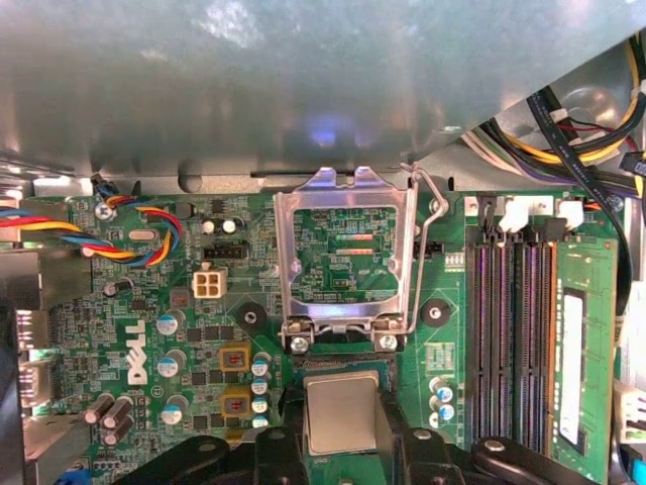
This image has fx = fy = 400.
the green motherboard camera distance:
6.6 inches
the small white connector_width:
0.5 inches
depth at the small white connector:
5.8 inches
